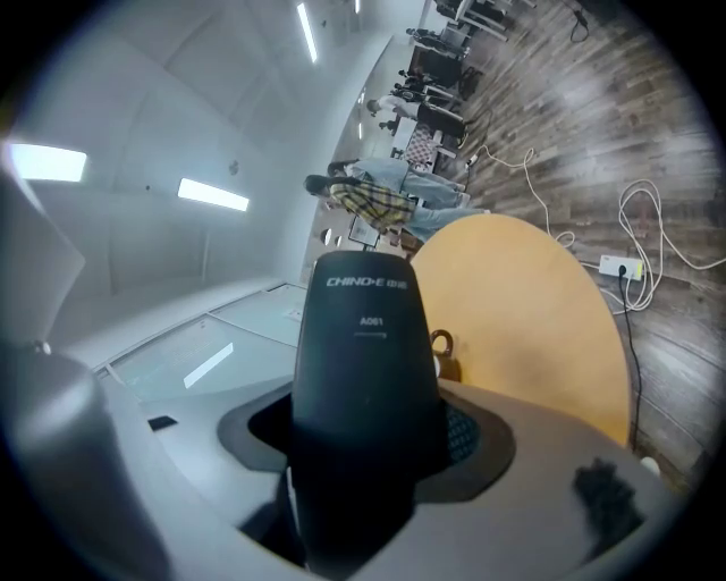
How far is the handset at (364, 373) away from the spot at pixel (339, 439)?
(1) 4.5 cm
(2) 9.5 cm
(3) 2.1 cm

1

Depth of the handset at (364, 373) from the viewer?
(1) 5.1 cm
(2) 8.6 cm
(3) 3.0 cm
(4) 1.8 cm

2

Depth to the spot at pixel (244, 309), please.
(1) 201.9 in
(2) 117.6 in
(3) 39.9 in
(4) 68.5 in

4

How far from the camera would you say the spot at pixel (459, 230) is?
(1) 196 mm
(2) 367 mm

2

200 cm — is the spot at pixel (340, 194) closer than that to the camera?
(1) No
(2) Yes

2

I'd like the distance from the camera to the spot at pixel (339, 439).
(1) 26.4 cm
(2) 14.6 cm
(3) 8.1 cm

3

